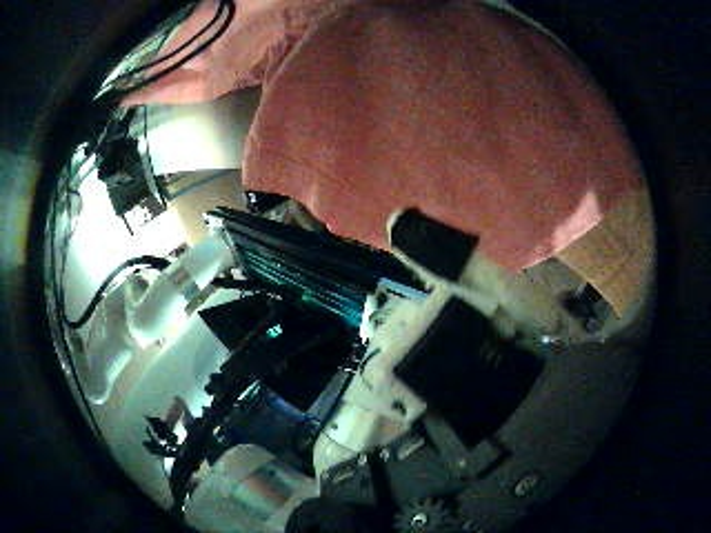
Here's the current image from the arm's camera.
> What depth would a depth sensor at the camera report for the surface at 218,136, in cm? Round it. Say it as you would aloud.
ten centimetres
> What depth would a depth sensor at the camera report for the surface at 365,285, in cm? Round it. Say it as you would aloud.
twenty-one centimetres
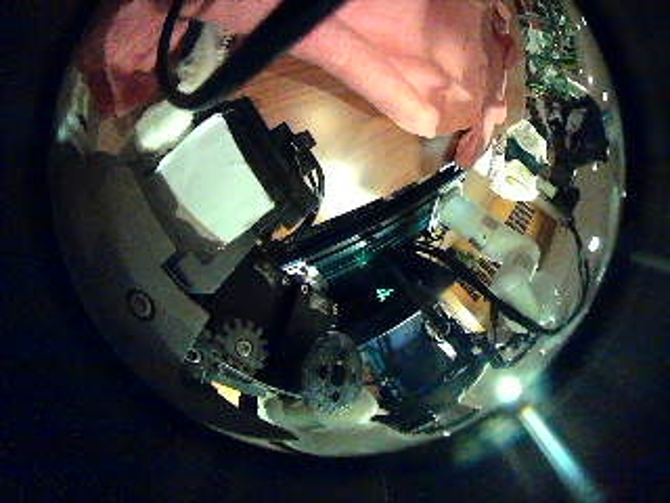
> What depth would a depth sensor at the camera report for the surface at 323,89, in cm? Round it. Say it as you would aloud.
eleven centimetres
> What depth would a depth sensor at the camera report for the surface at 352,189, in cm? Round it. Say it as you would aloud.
sixteen centimetres
